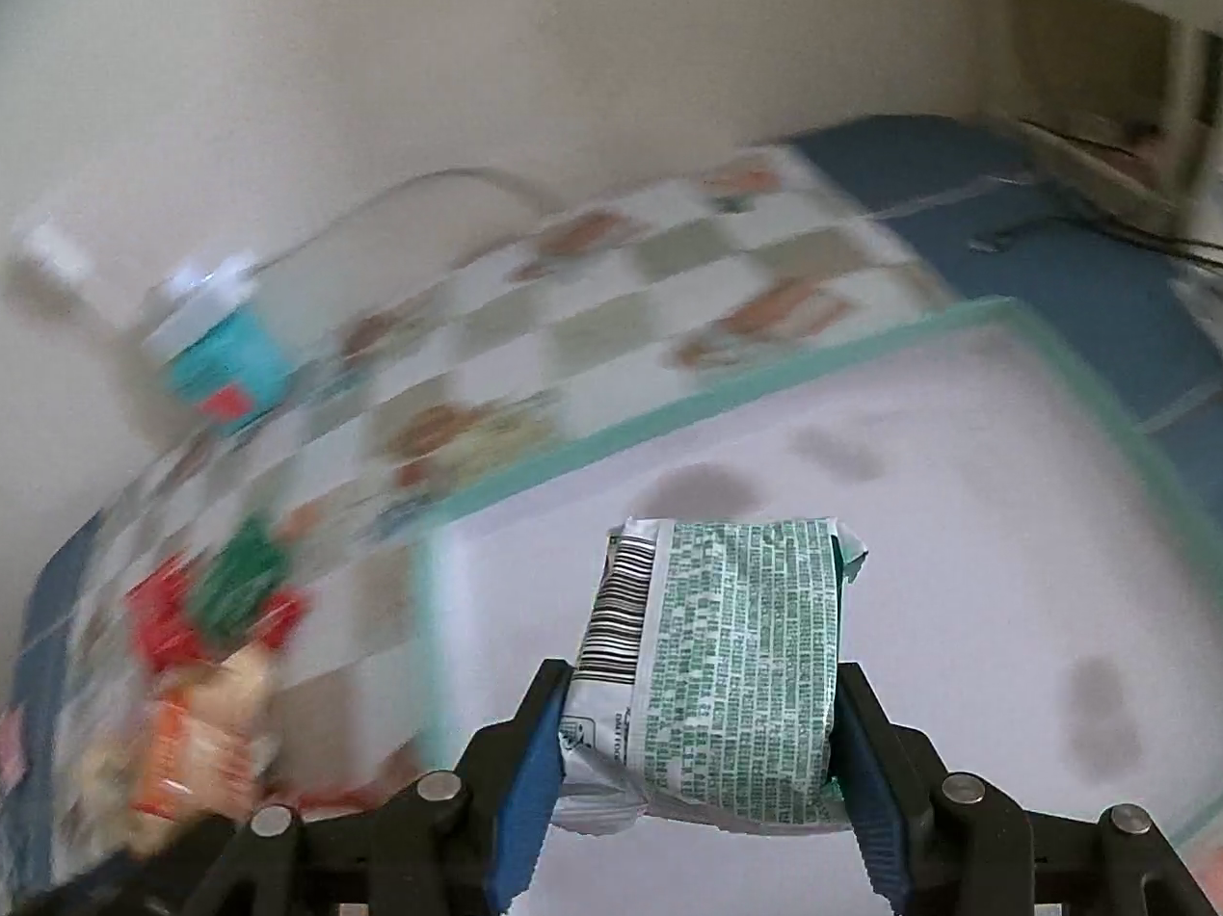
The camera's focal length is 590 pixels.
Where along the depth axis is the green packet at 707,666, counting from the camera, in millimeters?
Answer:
106 mm
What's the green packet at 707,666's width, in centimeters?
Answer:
4.8 cm
